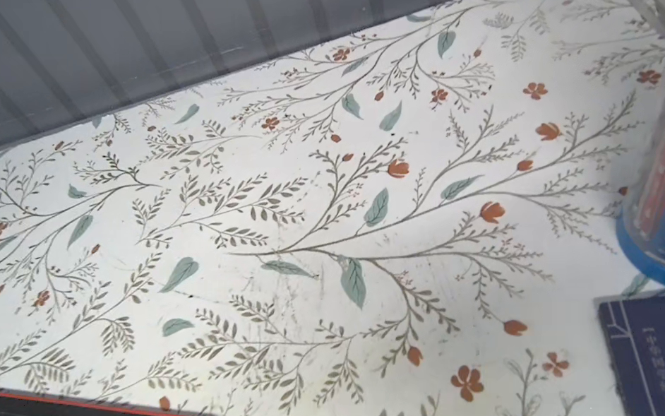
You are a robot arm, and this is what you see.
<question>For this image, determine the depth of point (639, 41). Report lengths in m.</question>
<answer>0.354 m</answer>
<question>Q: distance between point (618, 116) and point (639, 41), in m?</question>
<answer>0.075 m</answer>
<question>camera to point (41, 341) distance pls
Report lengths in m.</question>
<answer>0.340 m</answer>
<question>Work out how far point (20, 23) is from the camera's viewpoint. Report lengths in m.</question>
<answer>0.444 m</answer>
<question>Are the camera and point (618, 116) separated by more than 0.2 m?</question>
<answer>yes</answer>
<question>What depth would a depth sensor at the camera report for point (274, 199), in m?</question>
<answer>0.359 m</answer>
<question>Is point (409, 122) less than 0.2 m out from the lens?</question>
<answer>no</answer>
